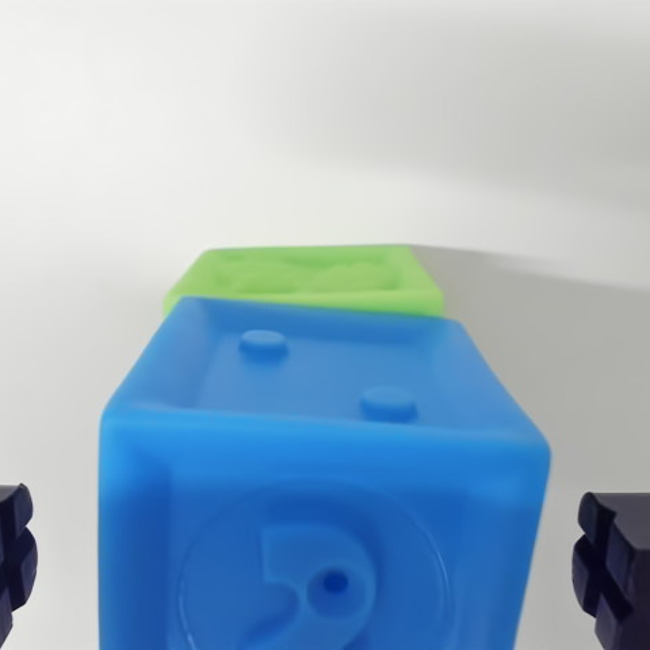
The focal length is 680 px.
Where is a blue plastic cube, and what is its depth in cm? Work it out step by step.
Position in the image: (325, 474)
Endpoints: (100, 473), (546, 473)
Apparent size = 546 - 100 = 446 px
Physical size ≈ 5.2 cm
Depth = focal length × physical size / apparent size = 680 × 5.2 / 446 = 7.9 cm
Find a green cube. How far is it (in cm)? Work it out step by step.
Position in the image: (360, 278)
Endpoints: (180, 280), (431, 280)
Apparent size = 431 - 180 = 251 px
Physical size ≈ 5.2 cm
Depth = focal length × physical size / apparent size = 680 × 5.2 / 251 = 14.1 cm
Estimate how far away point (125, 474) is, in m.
0.08
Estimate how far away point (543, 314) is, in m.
0.18
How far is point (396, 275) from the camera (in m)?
0.15
